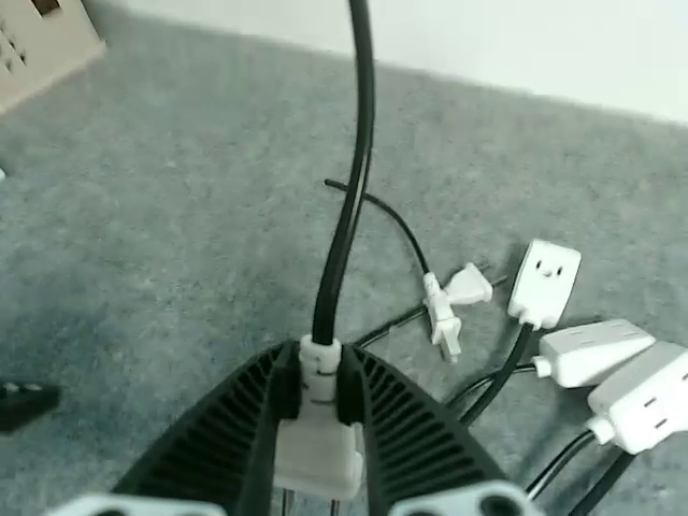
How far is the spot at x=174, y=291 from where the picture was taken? About 317 millimeters.
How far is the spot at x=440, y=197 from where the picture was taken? About 349 millimeters.
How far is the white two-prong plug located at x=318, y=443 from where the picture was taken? About 122 millimeters.
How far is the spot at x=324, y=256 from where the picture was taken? About 324 millimeters.
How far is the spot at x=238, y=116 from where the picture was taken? About 428 millimeters.
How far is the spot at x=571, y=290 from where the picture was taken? About 296 millimeters.
